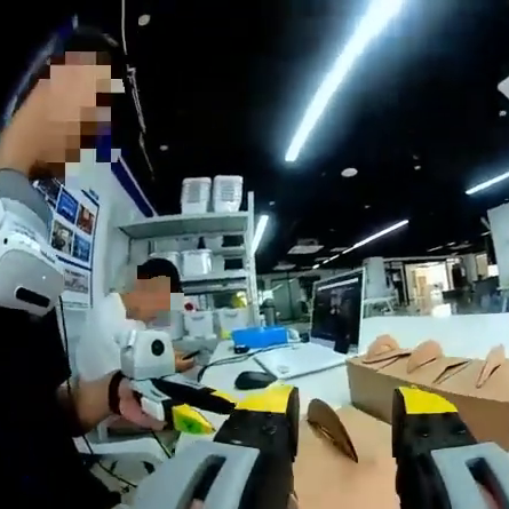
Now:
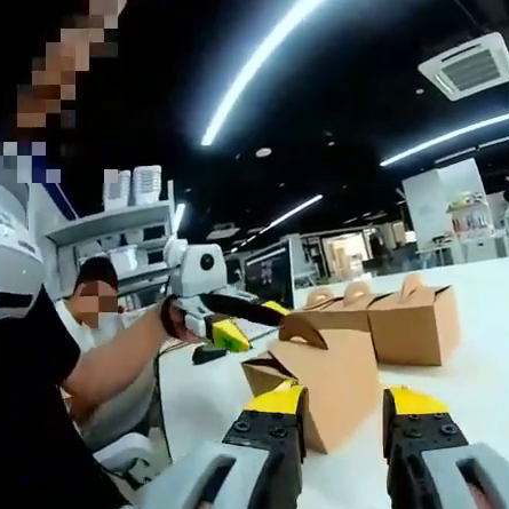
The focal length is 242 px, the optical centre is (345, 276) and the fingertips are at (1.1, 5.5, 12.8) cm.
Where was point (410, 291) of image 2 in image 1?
[492, 367]
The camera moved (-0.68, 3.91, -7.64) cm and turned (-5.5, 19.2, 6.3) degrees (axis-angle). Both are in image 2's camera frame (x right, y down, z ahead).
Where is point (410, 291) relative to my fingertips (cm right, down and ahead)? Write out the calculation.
In image 1: (492, 367)
Lens distortion: too large to triangulate
Estimated depth ~ 32.2 cm
Right of the camera ~ 8.9 cm
Down from the camera ~ 2.0 cm
Offset = (right, down, depth) - fingertips = (8.9, 2.0, 32.2) - (1.1, 5.5, 12.8) = (7.8, -3.5, 19.4) cm
Between the fingers? no
